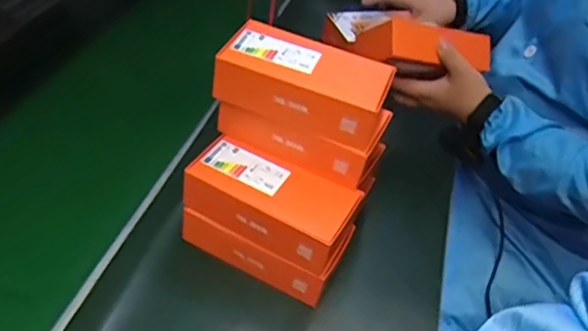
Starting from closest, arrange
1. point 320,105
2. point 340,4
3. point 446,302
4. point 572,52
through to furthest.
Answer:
point 320,105
point 572,52
point 446,302
point 340,4

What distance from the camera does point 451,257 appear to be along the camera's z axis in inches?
35.92

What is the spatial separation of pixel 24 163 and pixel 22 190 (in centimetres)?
4.6

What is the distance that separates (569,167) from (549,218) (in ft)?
0.602

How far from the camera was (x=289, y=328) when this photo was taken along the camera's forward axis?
654mm

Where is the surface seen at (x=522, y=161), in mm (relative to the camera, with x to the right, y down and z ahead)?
(297, -5, 754)

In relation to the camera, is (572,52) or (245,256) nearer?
(245,256)

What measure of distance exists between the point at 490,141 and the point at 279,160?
0.305m

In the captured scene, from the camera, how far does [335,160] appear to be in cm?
65.5

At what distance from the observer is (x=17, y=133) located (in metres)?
0.987

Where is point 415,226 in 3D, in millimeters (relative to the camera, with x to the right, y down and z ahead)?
(164, 82, 780)

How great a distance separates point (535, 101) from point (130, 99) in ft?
2.099

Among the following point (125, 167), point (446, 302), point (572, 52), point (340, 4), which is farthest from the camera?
point (340, 4)

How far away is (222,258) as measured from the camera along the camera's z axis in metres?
0.694

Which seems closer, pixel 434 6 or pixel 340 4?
pixel 434 6

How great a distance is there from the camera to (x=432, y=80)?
83.0cm

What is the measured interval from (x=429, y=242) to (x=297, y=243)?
23.4 centimetres

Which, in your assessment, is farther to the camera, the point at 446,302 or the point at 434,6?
the point at 434,6

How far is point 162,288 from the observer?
0.637m

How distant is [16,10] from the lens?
109.1 centimetres

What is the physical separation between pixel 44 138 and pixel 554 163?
0.808 m

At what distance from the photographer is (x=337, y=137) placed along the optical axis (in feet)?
2.090

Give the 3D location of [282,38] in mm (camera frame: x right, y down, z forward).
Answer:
(-13, -149, 673)
